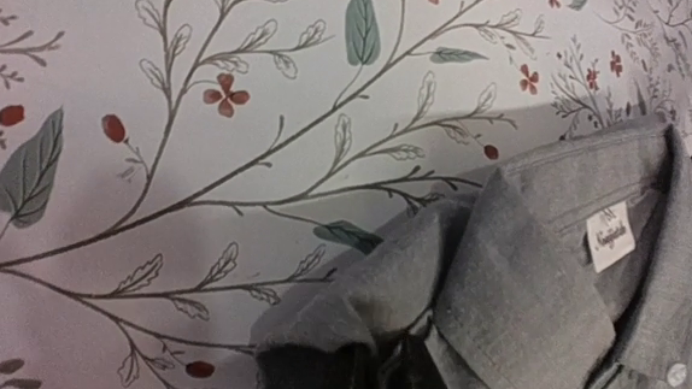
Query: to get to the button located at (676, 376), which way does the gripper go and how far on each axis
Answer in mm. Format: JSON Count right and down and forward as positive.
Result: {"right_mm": 139, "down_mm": 72, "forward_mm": 15}
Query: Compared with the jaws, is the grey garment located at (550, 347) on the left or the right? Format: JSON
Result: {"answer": "right"}
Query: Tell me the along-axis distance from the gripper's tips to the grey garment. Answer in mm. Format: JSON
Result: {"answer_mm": 16}
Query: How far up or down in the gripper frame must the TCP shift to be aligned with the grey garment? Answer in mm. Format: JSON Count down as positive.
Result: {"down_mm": 26}
